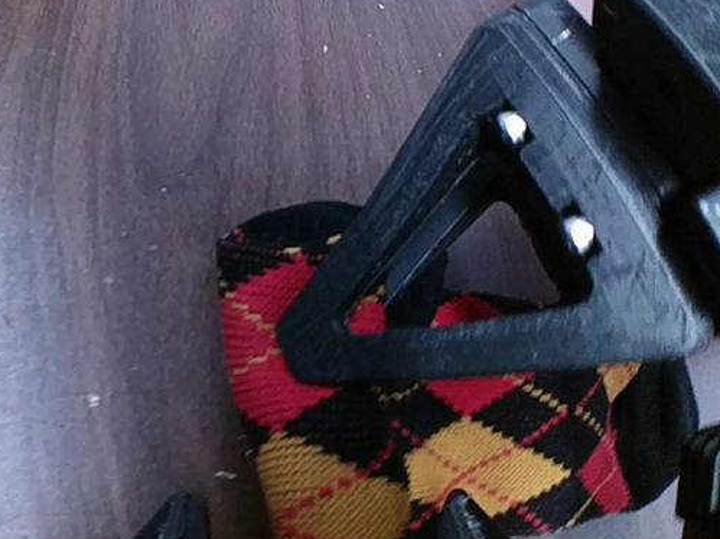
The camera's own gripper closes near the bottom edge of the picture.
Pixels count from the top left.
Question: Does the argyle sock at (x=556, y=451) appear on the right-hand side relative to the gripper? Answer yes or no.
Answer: yes

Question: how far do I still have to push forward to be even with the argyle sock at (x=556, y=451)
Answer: ~1.0 in

